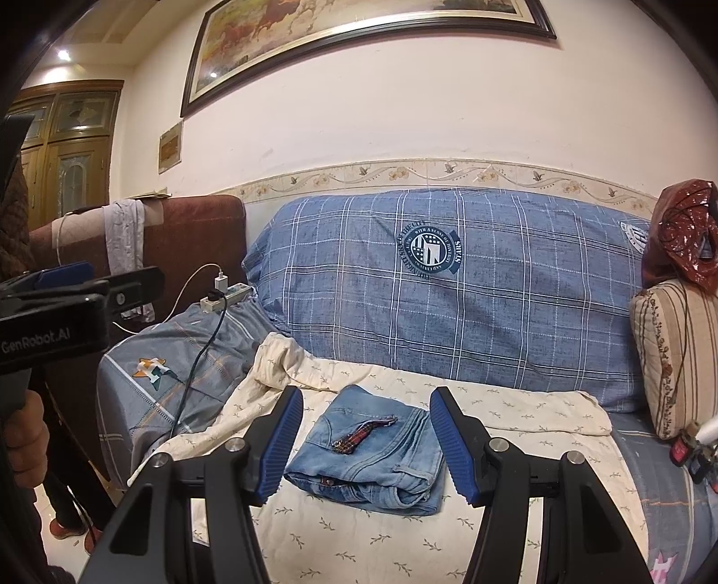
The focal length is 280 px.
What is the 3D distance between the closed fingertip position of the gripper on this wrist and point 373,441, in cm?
28.3

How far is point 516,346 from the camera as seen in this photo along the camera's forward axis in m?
0.542

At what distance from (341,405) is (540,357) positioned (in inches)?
17.32

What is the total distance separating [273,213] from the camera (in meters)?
1.069

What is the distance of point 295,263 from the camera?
747 mm

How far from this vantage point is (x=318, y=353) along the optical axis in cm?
71.3

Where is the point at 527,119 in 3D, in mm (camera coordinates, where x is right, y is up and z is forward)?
(546, 659, 624)

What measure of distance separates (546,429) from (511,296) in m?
0.298

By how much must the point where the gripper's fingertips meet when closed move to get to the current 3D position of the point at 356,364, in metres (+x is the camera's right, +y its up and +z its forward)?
(-0.020, -0.081, 0.547)

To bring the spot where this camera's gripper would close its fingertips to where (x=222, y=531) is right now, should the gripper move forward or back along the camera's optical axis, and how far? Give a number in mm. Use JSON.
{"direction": "back", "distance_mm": 83}

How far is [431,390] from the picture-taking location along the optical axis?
0.574 metres

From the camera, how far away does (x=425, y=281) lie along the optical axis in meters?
0.626

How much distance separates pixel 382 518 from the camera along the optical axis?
0.297 metres

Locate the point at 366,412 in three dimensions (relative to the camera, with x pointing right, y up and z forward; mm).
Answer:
(5, -161, 445)

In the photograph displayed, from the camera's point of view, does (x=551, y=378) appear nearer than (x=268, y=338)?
Yes

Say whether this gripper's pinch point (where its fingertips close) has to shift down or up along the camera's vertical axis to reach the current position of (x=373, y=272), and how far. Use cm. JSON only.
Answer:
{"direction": "up", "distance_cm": 14.3}

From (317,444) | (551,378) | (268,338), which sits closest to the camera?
(317,444)

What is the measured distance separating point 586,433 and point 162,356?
2.919 feet

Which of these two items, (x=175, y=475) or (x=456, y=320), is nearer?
(x=175, y=475)

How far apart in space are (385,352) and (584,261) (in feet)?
1.786

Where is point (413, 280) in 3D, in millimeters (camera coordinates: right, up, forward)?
(116, 83, 636)

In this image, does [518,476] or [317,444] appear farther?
[317,444]

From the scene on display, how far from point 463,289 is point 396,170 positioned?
1.703 feet

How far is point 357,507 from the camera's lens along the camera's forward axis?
0.313 meters

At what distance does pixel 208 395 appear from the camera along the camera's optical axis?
0.494 m

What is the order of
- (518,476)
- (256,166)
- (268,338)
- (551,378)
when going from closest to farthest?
(518,476), (551,378), (268,338), (256,166)

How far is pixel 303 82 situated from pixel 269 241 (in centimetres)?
75.7
